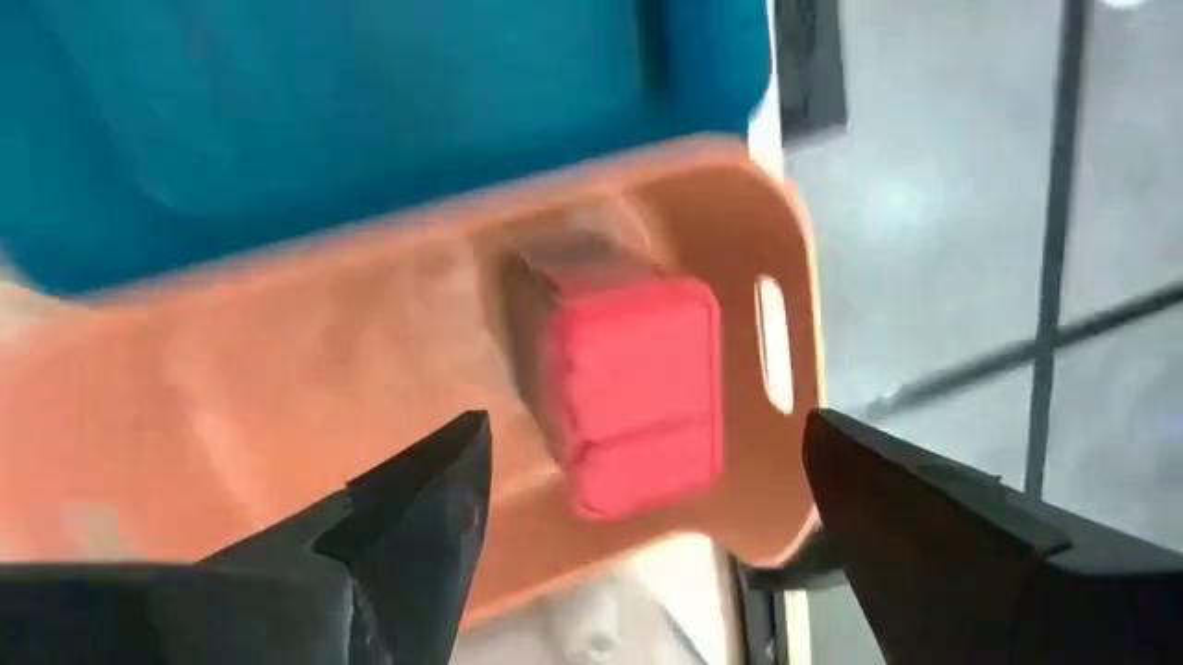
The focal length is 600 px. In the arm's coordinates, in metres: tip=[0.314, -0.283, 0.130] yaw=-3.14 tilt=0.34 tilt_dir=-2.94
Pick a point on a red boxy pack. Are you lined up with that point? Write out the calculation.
Red boxy pack: pixel (629, 394)
Going straight down, the gripper lands at: (578, 361)
Error right in the image ~ 0.014 m
Error up in the image ~ -0.010 m
Image right, in the arm's axes = (cos(yaw), sin(yaw)) = (cos(-3.14), sin(-3.14)) = (-1.000, -0.002)
Image up, in the arm's axes = (-sin(yaw), cos(yaw)) = (0.002, -1.000)
Move = error right * image right + error up * image up = 0.014 * (-1.000, -0.002) + (-0.010) * (0.002, -1.000) = (-0.014, 0.010) m
Target = tip + move = (0.314, -0.283) + (-0.014, 0.010) = (0.300, -0.273) m
Length of the move = sqrt((-0.014)**2 + 0.010**2) = 0.017 m
Lined up (within 0.02 m)? 0.017 < 0.02, so yes
